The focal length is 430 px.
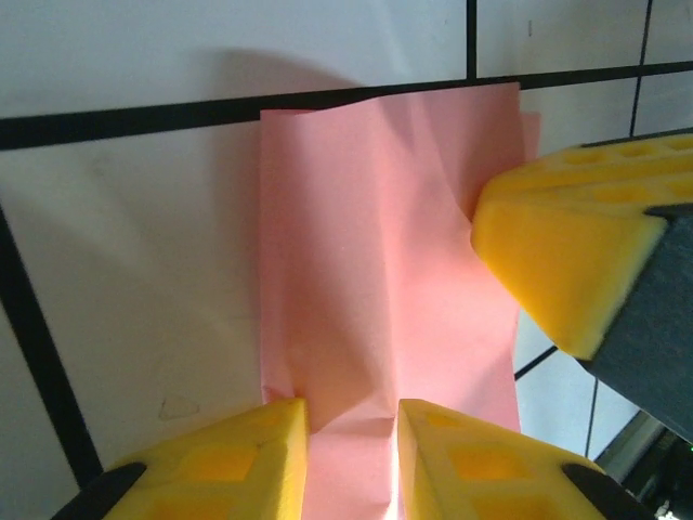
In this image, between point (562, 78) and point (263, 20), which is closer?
point (263, 20)

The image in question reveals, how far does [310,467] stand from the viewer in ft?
0.31

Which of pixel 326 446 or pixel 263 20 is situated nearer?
pixel 263 20

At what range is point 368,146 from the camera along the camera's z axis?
3.52 inches

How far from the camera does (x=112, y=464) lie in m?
0.07

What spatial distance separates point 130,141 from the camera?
0.06 metres

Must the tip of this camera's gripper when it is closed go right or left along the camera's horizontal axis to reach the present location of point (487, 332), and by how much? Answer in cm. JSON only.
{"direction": "right", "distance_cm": 4.3}

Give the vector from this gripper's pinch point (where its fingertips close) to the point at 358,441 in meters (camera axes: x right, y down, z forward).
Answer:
(0.002, 0.008, 0.007)

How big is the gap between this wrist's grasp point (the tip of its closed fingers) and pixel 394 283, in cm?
3.2

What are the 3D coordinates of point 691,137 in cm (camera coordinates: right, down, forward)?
(9.0, -3.3, 11.0)

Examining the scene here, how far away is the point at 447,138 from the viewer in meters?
0.10

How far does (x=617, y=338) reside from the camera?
85 millimetres

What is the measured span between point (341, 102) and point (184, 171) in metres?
0.03

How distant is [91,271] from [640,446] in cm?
34.8

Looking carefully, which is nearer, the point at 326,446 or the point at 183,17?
the point at 183,17

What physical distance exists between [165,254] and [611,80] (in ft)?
0.52

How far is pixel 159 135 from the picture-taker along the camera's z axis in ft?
0.22

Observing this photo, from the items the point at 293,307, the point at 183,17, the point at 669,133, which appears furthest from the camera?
the point at 669,133

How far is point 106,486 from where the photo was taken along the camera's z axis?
0.06 meters

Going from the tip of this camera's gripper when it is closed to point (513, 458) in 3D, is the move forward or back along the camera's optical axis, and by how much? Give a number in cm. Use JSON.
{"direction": "back", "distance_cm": 2.5}

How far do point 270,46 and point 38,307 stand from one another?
2.18 inches

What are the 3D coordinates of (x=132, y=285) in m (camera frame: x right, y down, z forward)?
(-0.034, 0.004, 0.069)

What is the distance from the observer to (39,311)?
0.204 ft

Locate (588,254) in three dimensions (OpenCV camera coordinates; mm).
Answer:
(48, -2, 84)

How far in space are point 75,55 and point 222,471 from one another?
68 mm

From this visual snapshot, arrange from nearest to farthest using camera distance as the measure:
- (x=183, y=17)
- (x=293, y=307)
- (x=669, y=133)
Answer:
1. (x=183, y=17)
2. (x=293, y=307)
3. (x=669, y=133)

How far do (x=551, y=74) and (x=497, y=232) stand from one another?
2.31 inches
